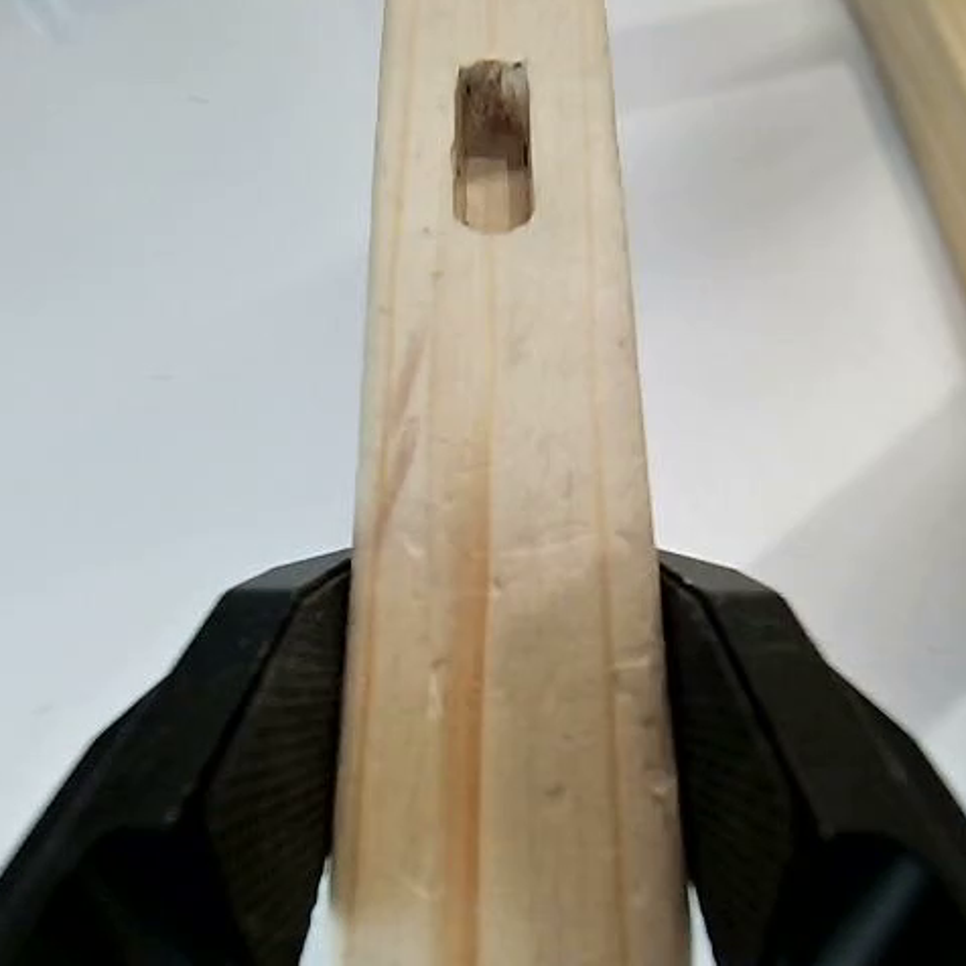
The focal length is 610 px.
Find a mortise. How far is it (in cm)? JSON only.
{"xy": [492, 98], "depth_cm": 10.8}
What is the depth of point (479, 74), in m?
0.108
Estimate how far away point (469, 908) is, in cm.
6.8
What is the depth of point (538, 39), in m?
0.108
